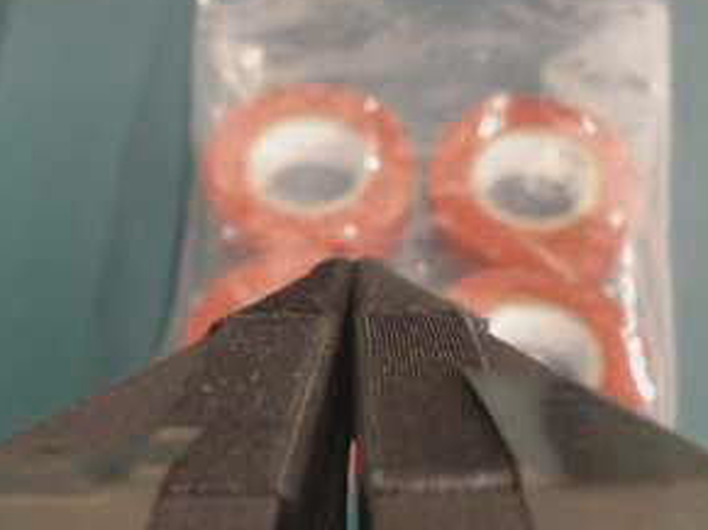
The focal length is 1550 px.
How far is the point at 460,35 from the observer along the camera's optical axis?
1.554 feet

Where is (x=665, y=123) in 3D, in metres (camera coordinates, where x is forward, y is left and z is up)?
(0.454, -0.091, 0.042)

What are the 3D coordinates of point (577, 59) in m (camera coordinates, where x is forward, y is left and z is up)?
(0.468, -0.068, 0.062)

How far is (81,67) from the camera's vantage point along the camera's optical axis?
0.471m

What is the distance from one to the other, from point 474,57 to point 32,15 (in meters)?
0.138

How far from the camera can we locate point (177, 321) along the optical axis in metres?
0.413

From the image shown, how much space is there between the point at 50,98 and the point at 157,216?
5.7 centimetres

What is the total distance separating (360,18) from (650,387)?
151 millimetres

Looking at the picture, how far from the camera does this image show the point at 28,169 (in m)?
0.446

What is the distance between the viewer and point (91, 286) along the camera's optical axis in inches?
16.61

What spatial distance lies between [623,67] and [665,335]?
0.095 m

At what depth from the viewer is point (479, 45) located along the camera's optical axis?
47.2cm

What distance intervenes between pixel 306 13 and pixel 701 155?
12.8 centimetres

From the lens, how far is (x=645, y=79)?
46.4cm

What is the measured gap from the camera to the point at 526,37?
0.474m

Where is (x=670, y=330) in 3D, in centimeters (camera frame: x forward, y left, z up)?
(41.3, -8.4, -1.8)

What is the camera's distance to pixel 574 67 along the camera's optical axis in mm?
466

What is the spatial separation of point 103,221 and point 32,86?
0.190ft
